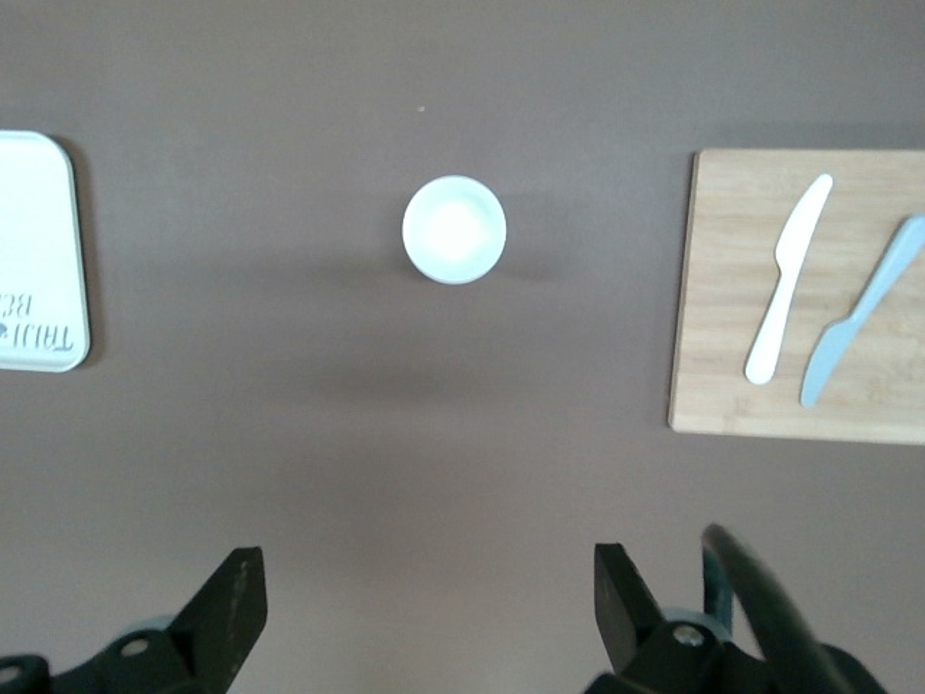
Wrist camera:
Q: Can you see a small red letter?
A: No
Q: At which pixel can you see a white knife, and how far away, in centimetres?
A: (788, 279), 45cm
